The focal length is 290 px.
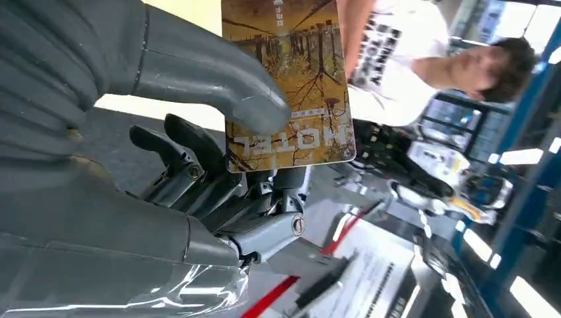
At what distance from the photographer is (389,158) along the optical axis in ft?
6.80

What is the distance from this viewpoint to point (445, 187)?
1851 mm

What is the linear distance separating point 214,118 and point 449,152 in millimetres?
1854

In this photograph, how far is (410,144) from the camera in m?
2.00

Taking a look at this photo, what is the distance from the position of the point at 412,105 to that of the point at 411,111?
2.3 centimetres

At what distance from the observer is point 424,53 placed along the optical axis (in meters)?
1.01

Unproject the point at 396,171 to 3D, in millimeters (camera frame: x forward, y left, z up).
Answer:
(2038, -825, -78)

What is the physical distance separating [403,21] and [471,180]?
4.509 feet

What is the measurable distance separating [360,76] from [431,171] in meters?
1.17

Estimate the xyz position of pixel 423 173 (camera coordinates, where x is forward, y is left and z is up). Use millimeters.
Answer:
(1940, -968, -88)

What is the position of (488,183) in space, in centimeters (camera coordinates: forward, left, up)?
(184.6, -135.2, -14.4)

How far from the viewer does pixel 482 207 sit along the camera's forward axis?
6.015 feet

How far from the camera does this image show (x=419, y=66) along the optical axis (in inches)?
39.89

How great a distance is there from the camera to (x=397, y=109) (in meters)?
1.07

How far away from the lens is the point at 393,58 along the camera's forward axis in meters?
1.03

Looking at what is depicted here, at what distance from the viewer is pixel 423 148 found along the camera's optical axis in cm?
195.8
